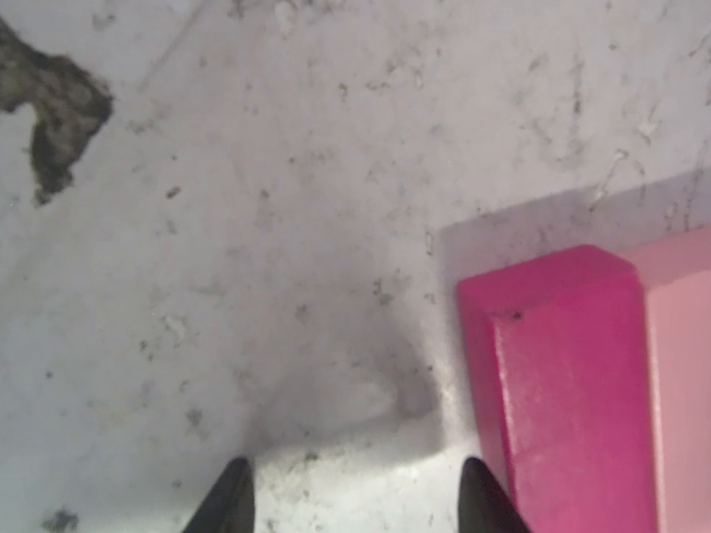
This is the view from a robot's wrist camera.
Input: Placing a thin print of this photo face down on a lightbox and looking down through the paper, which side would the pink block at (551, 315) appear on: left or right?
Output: left
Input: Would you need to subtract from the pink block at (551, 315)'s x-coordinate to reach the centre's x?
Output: yes
